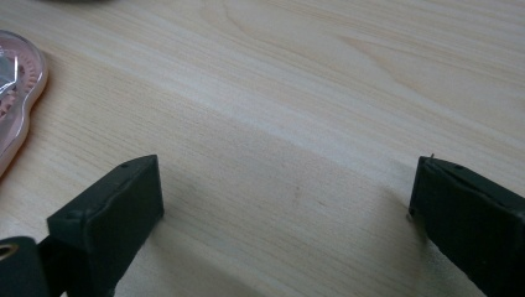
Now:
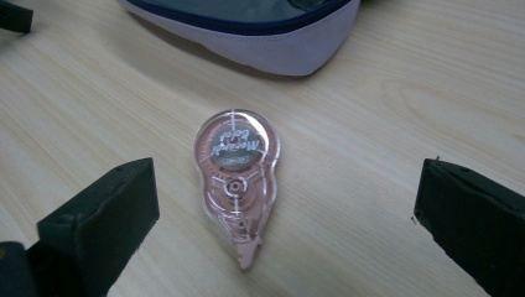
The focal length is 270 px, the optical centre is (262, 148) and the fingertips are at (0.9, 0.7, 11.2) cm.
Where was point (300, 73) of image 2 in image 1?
out of view
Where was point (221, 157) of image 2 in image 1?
out of view
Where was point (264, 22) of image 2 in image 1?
out of view
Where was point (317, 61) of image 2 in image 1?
out of view
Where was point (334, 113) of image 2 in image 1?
[137, 32]
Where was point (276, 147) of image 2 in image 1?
[37, 76]
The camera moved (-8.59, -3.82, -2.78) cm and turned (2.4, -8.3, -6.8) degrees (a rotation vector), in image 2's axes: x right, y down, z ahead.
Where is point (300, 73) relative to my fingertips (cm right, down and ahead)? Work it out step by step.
Match in image 1: out of view, so can't triangulate
Depth by eye ≈ 18.6 cm
Right of the camera = (x − centre x) × depth ÷ focal length = (300 − 262) × 18.6 ÷ 270 = 2.6 cm
Down from the camera = (y − centre y) × depth ÷ focal length = (73 − 148) × 18.6 ÷ 270 = -5.2 cm
Offset = (right, down, depth) − fingertips = (2.6, -5.2, 18.6) − (0.9, 0.7, 11.2) = (1.7, -5.9, 7.4) cm
Between the fingers? no
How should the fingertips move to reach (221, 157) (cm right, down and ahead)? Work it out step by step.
Match in image 1: out of view, so can't triangulate
Depth by eye ≈ 15.7 cm
Right of the camera = (x − centre x) × depth ÷ focal length = (221 − 262) × 15.7 ÷ 270 = -2.4 cm
Down from the camera = (y − centre y) × depth ÷ focal length = (157 − 148) × 15.7 ÷ 270 = 0.5 cm
Offset = (right, down, depth) − fingertips = (-2.4, 0.5, 15.7) − (0.9, 0.7, 11.2) = (-3.3, -0.2, 4.5) cm
Between the fingers? no
